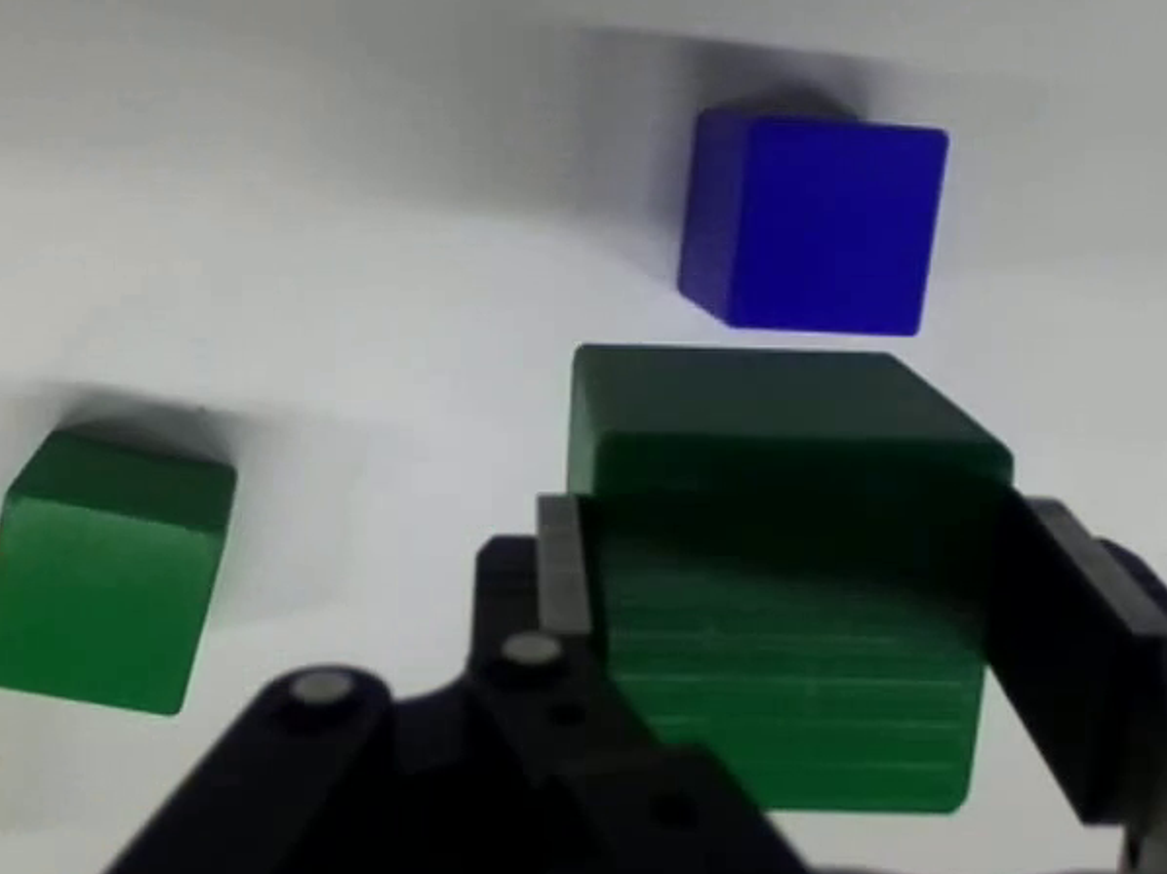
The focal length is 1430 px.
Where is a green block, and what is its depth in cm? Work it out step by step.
Position in the image: (116, 510)
Edge pixels: (77, 698), (128, 448)
Span in pixels = √((128 - 77)² + (698 - 448)²) = 255 px
True span ≈ 6.1 cm
Depth = focal length × true span / span in pixels = 1430 × 6.1 / 255 = 34.2 cm
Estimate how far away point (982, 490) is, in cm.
16.6
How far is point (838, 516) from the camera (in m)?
0.166
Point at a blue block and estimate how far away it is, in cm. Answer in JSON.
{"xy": [810, 203], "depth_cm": 31.9}
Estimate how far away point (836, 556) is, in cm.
16.7
